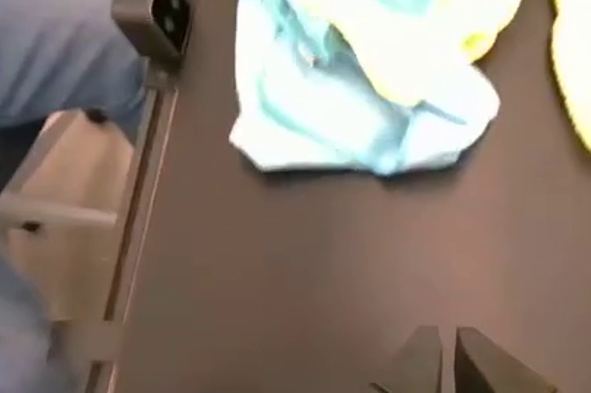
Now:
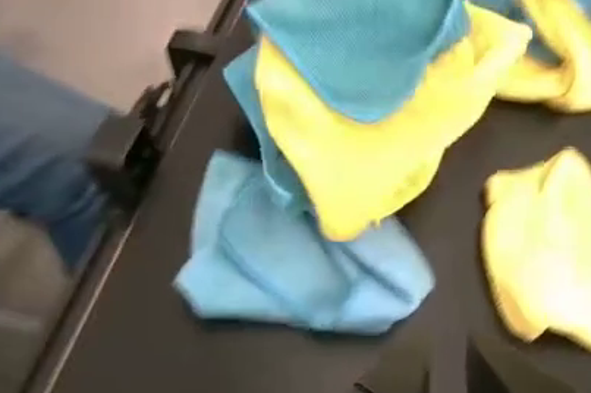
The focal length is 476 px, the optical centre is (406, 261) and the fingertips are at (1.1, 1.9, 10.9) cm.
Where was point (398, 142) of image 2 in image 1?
out of view
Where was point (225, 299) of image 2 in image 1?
[282, 152]
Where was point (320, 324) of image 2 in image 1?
[383, 168]
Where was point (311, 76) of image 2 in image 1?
out of view
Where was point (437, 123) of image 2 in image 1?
out of view
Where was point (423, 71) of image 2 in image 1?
out of view
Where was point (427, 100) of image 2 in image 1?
out of view
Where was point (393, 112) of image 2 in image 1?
out of view
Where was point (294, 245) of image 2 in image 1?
[340, 87]
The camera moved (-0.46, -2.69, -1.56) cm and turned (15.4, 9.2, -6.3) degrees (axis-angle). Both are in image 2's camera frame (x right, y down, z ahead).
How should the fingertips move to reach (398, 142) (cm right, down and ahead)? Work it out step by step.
Same point in image 1: out of view, so can't triangulate
Depth ≈ 30.7 cm
Right of the camera = (x - centre x) · depth / focal length = (398 - 406) · 30.7 / 476 = -0.5 cm
Down from the camera = (y - centre y) · depth / focal length = (142 - 261) · 30.7 / 476 = -7.7 cm
From the fingertips = (right, down, depth) - fingertips = (-0.5, -7.7, 30.7) - (1.1, 1.9, 10.9) = (-1.6, -9.6, 19.8) cm
If I closed now, would that point be between the fingertips? no
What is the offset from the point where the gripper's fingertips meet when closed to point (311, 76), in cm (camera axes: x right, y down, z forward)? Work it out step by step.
Same point in image 1: out of view, so can't triangulate
Depth ≈ 28.9 cm
Right of the camera = (x - centre x) · depth / focal length = (311 - 406) · 28.9 / 476 = -5.8 cm
Down from the camera = (y - centre y) · depth / focal length = (76 - 261) · 28.9 / 476 = -11.2 cm
From the fingertips = (right, down, depth) - fingertips = (-5.8, -11.2, 28.9) - (1.1, 1.9, 10.9) = (-6.9, -13.1, 18.0) cm
If I closed now, would that point be between the fingertips? no
